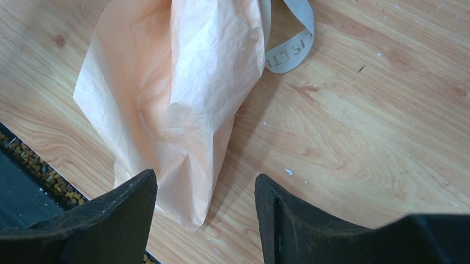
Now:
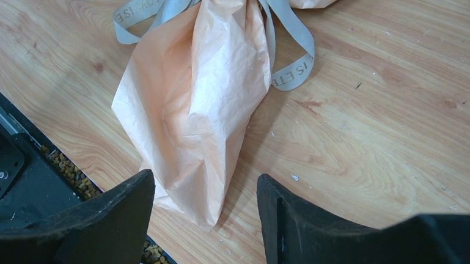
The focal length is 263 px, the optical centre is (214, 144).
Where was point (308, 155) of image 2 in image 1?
[304, 147]
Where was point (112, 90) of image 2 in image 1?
[76, 68]
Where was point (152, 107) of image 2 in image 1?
[124, 95]
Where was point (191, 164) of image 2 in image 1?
[174, 159]
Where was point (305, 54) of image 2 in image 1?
[303, 30]
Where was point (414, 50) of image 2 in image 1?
[425, 28]
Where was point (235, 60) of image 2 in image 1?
[224, 39]
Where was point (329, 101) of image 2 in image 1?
[328, 86]
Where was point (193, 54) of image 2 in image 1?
[172, 30]
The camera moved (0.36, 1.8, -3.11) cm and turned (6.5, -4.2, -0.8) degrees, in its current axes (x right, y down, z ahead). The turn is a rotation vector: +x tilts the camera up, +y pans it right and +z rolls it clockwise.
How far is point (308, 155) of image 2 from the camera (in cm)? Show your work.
In image 1: (304, 147)
Lens distortion: small
With the camera's turn undone = (304, 147) rotated by (-6.5, 4.2, 0.8) degrees = (327, 179)
Parallax in y = 179 - 155 = 24 px
Pixels from centre = 179 - 144 = 35 px
Depth = (focal length · move down - pixels from centre · move ahead) / parallax = (263 · 1.8 - 35 · (-3.11)) / 24 = (473.4 - (-108.85)) / 24 = 582.25 / 24 = 24.3 cm
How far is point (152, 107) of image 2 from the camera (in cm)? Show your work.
In image 1: (124, 95)
Lens distortion: small
With the camera's turn undone = (124, 95) rotated by (-6.5, 4.2, 0.8) degrees = (147, 125)
Parallax in y = 125 - 107 = 18 px
Pixels from centre = 125 - 144 = -19 px
Depth = (focal length · move down - pixels from centre · move ahead) / parallax = (263 · 1.8 - (-19) · (-3.11)) / 18 = (473.4 - 59.09) / 18 = 414.31 / 18 = 23.0 cm
